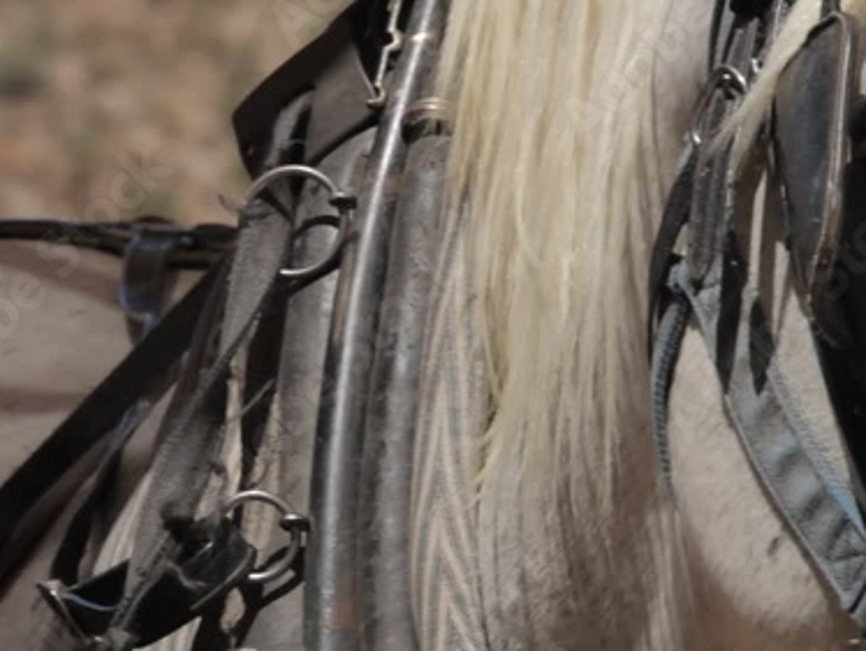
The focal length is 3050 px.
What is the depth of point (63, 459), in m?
2.11
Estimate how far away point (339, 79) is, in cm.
199.9
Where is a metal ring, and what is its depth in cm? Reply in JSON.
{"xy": [332, 200], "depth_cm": 193.4}
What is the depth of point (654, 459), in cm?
178.9
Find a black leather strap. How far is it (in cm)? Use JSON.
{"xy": [45, 480], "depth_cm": 210.3}
